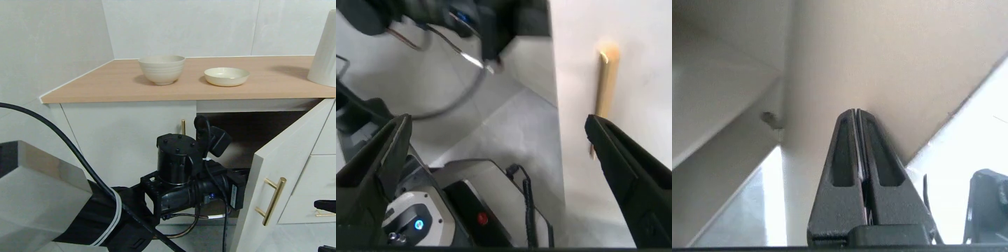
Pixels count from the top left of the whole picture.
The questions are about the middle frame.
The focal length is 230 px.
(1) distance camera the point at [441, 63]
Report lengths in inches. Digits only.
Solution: 30.4
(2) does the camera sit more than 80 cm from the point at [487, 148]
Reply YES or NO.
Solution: YES.
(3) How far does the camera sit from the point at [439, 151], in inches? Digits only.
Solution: 41.1
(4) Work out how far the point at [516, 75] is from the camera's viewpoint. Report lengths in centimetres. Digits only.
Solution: 91.6
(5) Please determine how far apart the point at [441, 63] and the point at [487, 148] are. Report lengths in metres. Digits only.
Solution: 0.418
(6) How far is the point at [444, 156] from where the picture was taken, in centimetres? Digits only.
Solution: 107.9
